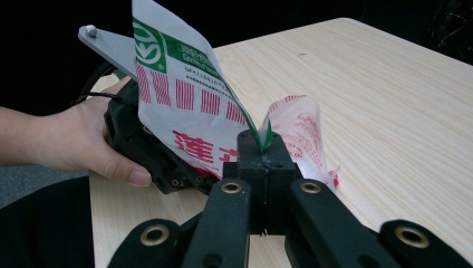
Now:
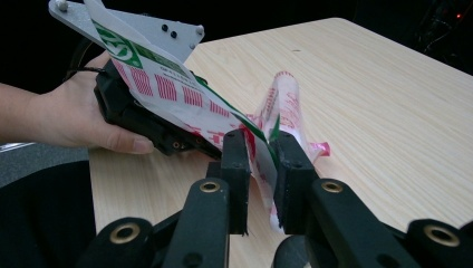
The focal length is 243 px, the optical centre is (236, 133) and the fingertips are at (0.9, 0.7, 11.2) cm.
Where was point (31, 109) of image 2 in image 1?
[32, 130]
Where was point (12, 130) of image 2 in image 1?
[5, 151]
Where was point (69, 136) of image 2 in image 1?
[67, 160]
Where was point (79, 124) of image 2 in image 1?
[80, 148]
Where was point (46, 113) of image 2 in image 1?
[48, 134]
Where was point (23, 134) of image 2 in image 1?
[17, 155]
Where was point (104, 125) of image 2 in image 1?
[105, 151]
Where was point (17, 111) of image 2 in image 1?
[14, 131]
